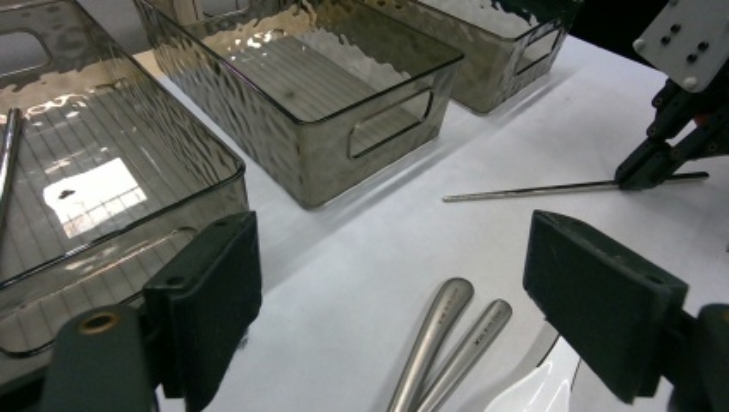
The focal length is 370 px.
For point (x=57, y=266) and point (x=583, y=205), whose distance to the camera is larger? Point (x=583, y=205).
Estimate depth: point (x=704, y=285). Approx. 252 mm.
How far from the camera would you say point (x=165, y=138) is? Approx. 281 mm.
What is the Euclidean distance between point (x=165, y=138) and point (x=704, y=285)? Approx. 397 mm.
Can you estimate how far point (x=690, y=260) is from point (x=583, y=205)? Approx. 78 mm.
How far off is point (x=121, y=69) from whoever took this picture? Approx. 282 mm.
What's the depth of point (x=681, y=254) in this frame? Approx. 269 mm.
